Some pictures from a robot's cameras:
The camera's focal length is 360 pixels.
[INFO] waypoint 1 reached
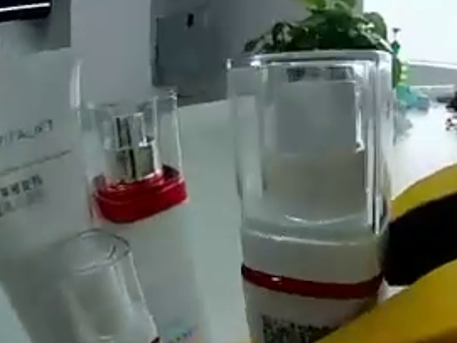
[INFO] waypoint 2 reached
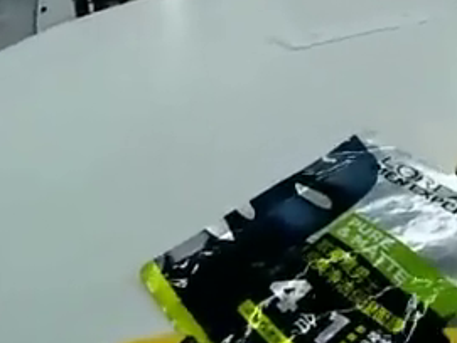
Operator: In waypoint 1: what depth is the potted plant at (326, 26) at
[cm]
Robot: 77.2
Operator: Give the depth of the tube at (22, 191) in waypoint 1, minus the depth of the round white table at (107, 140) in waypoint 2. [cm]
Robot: -14.7
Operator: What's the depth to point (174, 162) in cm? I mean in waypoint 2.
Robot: 22.5
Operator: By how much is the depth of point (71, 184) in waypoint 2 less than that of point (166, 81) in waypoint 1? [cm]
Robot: 358.6
